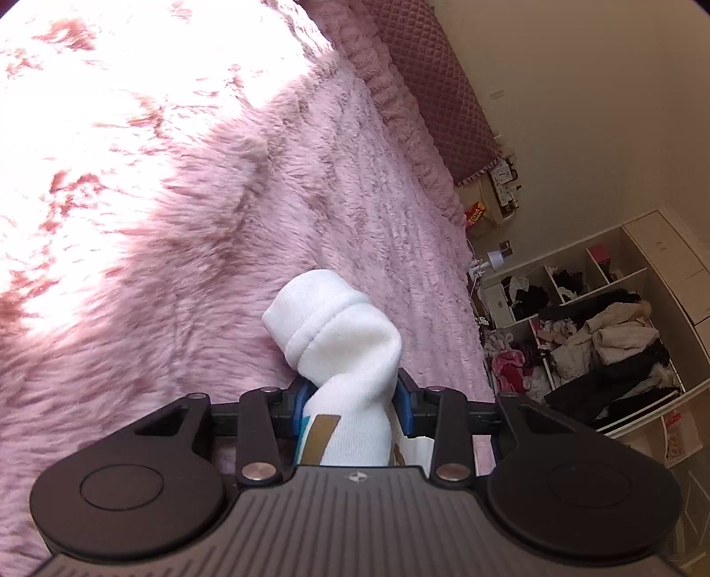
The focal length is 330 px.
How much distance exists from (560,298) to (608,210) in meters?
0.964

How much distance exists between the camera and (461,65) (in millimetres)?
1619

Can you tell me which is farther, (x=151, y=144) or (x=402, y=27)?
(x=402, y=27)

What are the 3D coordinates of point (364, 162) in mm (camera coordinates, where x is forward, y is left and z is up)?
(493, -15, 210)

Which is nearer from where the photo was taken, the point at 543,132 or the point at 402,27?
the point at 402,27

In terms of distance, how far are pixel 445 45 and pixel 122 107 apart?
6.351 feet

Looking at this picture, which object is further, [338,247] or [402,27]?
[402,27]

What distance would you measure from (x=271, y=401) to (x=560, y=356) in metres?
2.621

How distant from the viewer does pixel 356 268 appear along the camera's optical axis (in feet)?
0.946

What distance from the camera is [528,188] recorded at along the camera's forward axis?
2.219 meters

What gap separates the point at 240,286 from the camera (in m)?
0.145

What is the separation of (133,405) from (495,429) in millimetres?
107

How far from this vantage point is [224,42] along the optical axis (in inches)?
7.44

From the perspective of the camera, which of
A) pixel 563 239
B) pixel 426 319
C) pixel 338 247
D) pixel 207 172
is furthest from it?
pixel 563 239

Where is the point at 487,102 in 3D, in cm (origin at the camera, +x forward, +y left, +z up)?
(177.9, -87.4, 126.8)

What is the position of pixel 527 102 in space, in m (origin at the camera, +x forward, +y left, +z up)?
(1.730, -1.167, 1.307)

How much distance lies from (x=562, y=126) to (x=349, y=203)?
238.1 cm

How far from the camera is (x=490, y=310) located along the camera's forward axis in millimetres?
2843

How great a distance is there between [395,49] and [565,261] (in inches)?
96.18

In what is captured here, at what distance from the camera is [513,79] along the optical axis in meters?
1.633

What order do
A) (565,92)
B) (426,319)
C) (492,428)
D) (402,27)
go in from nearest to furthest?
1. (492,428)
2. (426,319)
3. (402,27)
4. (565,92)

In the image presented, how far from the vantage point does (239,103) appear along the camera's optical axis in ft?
0.602

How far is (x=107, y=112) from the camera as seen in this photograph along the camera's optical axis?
0.087 m
